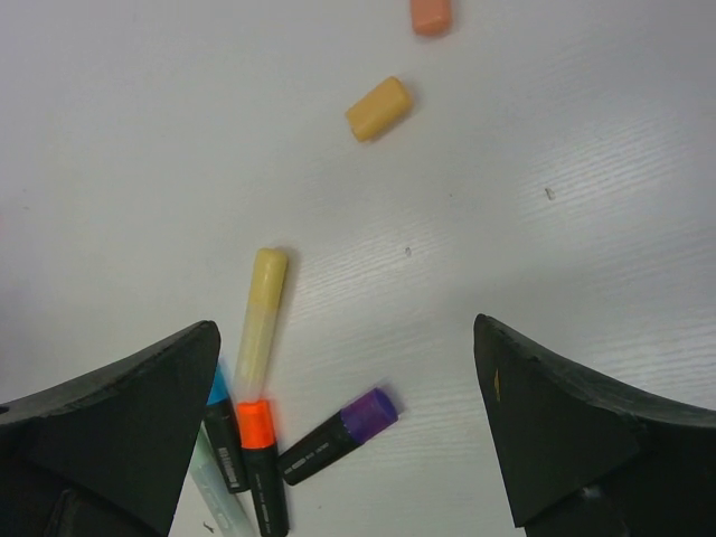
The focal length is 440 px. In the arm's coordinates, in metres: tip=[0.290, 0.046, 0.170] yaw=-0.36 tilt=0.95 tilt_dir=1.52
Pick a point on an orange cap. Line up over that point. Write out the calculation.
Orange cap: pixel (254, 414)
Going straight down, the gripper lands at: (444, 304)
Gap right in the picture ≈ -0.141 m
Gap up in the picture ≈ -0.083 m
Picture right, in the arm's axes = (cos(yaw), sin(yaw)) = (cos(-0.36), sin(-0.36)) = (0.936, -0.352)
Picture up, in the arm's axes = (-sin(yaw), cos(yaw)) = (0.352, 0.936)
Move = gap right * picture right + gap up * picture up = -0.141 * (0.936, -0.352) + (-0.083) * (0.352, 0.936) = (-0.161, -0.028) m
Target = tip + move = (0.290, 0.046) + (-0.161, -0.028) = (0.129, 0.018) m
Length of the move = sqrt((-0.161)^2 + (-0.028)^2) = 0.163 m
Lined up already (within 0.02 m)? 0.163 >= 0.02, so no
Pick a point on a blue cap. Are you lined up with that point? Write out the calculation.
Blue cap: pixel (222, 392)
Going straight down, the gripper lands at: (444, 304)
Gap right in the picture ≈ -0.175 m
Gap up in the picture ≈ -0.070 m
Picture right, in the arm's axes = (cos(yaw), sin(yaw)) = (cos(-0.36), sin(-0.36)) = (0.936, -0.352)
Picture up, in the arm's axes = (-sin(yaw), cos(yaw)) = (0.352, 0.936)
Move = gap right * picture right + gap up * picture up = -0.175 * (0.936, -0.352) + (-0.070) * (0.352, 0.936) = (-0.188, -0.004) m
Target = tip + move = (0.290, 0.046) + (-0.188, -0.004) = (0.102, 0.042) m
Length of the move = sqrt((-0.188)^2 + (-0.004)^2) = 0.188 m
Lined up (within 0.02 m)? 0.188 >= 0.02, so no
